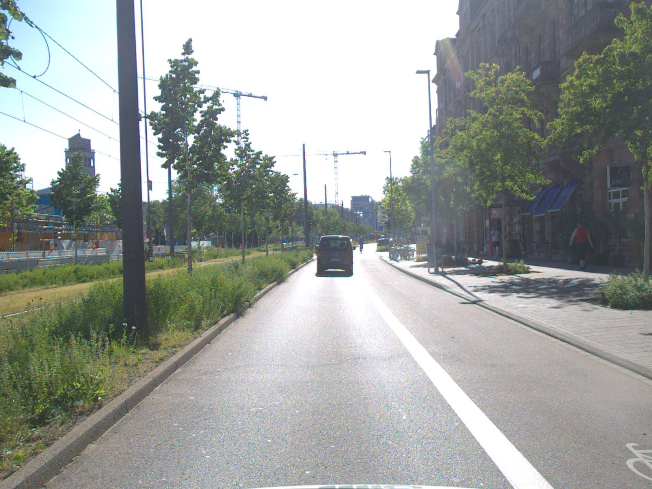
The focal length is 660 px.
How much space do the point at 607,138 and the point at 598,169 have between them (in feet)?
44.4

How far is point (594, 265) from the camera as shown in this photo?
2654 cm

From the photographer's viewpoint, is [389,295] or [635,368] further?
[389,295]

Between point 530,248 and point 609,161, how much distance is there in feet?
40.6

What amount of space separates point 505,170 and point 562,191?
5505 millimetres

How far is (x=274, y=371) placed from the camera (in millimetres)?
7892

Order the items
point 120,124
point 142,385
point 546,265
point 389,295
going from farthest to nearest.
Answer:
point 546,265 → point 389,295 → point 120,124 → point 142,385

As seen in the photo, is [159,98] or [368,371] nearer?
[368,371]

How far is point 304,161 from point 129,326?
1975 inches

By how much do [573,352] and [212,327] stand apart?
5815mm

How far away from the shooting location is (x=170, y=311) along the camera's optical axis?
11.6m

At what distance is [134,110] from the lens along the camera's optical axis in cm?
1031

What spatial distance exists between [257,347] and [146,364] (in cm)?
198

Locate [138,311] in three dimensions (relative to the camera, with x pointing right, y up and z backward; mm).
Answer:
(-2876, -976, -10130)

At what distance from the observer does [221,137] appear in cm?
1504

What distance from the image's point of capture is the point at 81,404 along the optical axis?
5.90m

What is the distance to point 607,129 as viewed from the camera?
14581 millimetres

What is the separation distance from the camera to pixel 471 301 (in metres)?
16.6

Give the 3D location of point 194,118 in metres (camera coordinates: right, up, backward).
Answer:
(-3.08, 2.80, -15.42)

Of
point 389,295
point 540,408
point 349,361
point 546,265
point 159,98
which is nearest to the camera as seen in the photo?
point 540,408

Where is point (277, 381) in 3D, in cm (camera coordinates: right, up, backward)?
(-53, -143, -723)

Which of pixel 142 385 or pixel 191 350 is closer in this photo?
pixel 142 385

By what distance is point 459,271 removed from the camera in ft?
91.7
